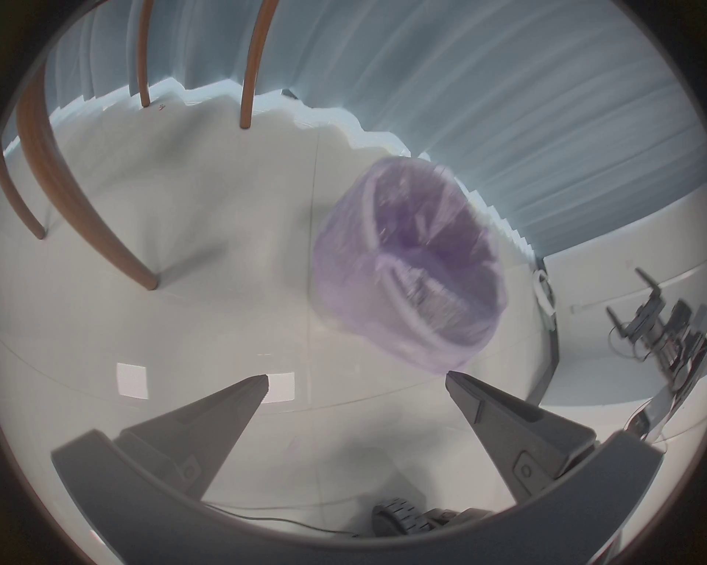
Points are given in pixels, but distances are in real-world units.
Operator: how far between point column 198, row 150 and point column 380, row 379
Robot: Estimated: 25.2 in.
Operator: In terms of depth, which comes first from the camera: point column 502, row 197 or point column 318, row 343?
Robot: It's point column 318, row 343.
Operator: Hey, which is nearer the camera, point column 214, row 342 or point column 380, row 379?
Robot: Point column 214, row 342 is the nearer one.
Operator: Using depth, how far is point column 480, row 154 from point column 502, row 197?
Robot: roughly 14.1 in
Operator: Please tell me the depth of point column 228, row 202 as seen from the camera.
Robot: Its depth is about 12.1 in.
